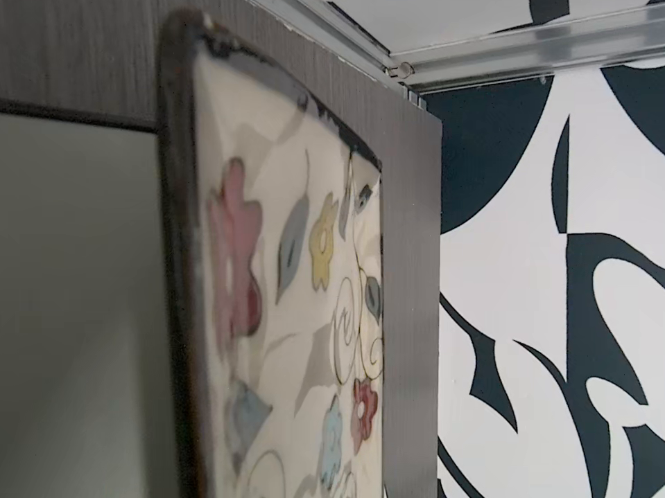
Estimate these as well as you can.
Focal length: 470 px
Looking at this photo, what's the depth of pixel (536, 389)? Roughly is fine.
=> Depth: 47 centimeters.
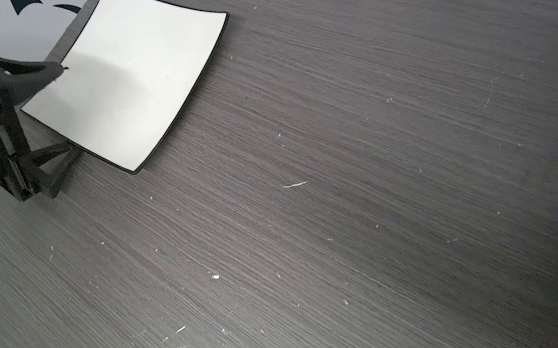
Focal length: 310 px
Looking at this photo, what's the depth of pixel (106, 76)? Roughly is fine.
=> Depth: 39 centimeters.
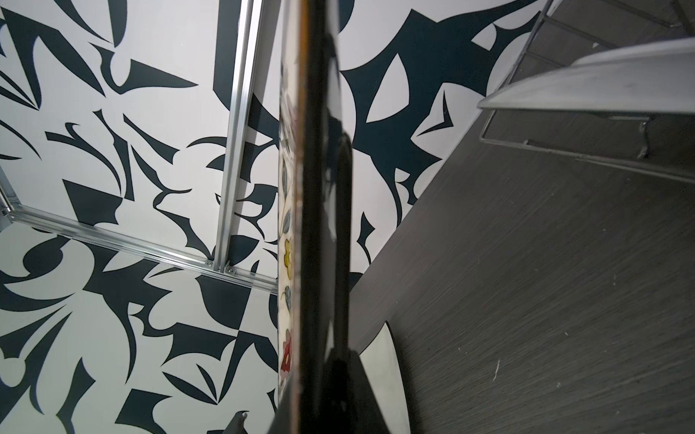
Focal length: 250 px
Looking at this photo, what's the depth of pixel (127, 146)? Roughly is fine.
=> Depth: 51 centimeters.
